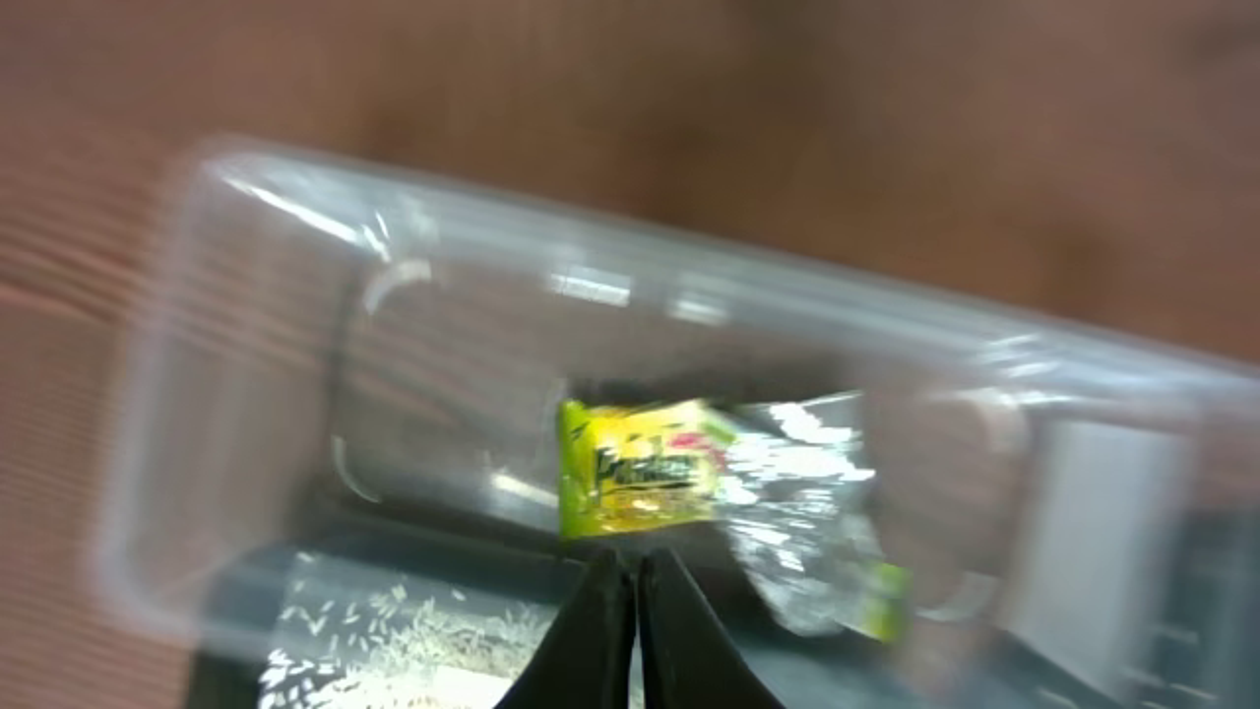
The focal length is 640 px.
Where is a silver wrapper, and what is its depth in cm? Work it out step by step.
Location: (798, 479)
Edge pixels: (789, 404), (806, 634)
Apparent size = √((806 − 789)² + (634 − 404)²) = 231 px
Physical size ≈ 9.4 cm
Depth = focal length × physical size ÷ apparent size = 640 × 9.4 ÷ 231 = 26.0 cm
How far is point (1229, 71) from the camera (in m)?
0.28
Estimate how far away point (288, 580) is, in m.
0.27
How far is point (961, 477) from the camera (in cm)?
28.0
